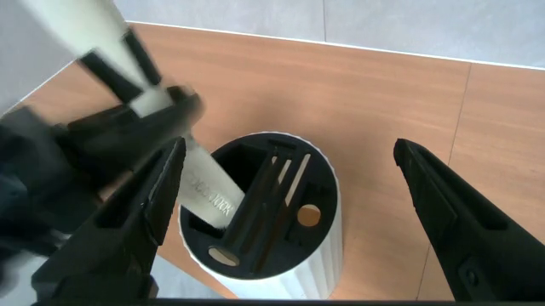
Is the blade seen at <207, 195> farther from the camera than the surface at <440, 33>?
No
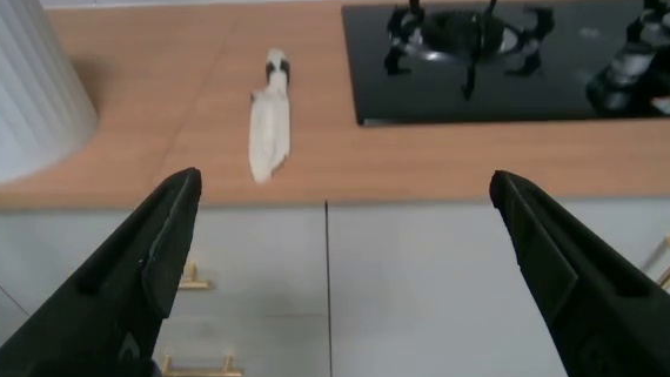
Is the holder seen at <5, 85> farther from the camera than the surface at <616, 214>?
No
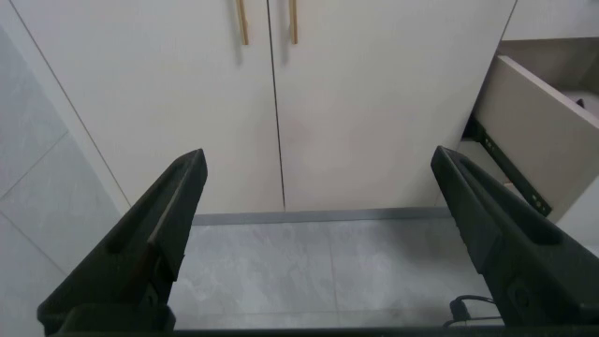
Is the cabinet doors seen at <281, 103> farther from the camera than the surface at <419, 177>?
No
